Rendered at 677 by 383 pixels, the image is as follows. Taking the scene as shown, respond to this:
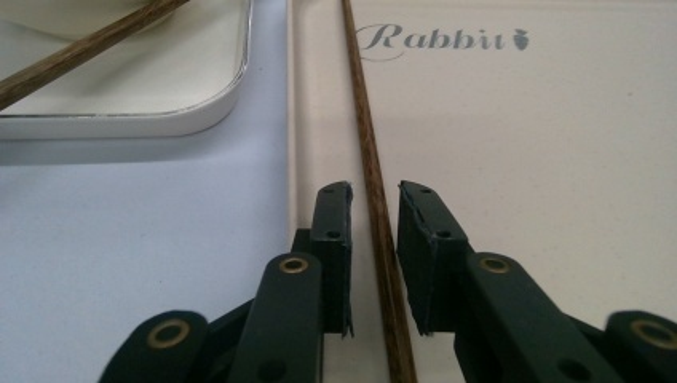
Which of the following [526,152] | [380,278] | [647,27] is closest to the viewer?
[380,278]

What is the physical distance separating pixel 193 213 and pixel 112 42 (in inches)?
3.07

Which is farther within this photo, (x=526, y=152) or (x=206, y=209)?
(x=526, y=152)

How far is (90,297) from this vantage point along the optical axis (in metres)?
0.101

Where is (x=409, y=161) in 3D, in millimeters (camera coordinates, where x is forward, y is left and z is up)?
(135, -28, 11)

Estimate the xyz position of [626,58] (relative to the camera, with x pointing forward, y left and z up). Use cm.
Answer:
(18.4, -15.5, 7.1)

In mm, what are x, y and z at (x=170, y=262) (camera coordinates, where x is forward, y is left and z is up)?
(108, 53, -23)

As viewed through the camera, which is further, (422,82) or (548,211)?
(422,82)

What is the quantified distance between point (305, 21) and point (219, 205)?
0.369 feet

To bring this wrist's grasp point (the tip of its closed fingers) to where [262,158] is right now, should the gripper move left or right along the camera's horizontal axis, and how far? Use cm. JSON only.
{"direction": "left", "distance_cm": 3.9}

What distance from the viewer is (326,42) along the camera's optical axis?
0.562 ft

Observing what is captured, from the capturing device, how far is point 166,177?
12.5 centimetres

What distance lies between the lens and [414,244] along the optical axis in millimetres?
80

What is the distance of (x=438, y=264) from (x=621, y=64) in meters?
0.189

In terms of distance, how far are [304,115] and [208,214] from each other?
5.5 centimetres

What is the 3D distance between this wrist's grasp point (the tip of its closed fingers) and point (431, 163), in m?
0.039

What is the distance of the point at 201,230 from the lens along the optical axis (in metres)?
0.115

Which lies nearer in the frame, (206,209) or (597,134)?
(206,209)

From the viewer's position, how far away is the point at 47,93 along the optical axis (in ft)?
0.460

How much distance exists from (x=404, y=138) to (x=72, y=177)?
0.409ft

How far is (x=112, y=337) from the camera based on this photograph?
3.76 inches

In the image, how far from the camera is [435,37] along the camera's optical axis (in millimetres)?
181

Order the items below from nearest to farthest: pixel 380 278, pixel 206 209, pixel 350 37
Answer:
pixel 380 278
pixel 206 209
pixel 350 37

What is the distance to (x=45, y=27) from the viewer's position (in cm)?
13.9

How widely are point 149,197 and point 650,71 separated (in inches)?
9.66

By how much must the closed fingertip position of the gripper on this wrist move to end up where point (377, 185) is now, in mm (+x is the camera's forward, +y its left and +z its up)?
(12, -4, 8)

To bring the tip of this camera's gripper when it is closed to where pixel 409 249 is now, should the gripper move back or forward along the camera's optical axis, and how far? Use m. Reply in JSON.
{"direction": "back", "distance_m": 0.030}
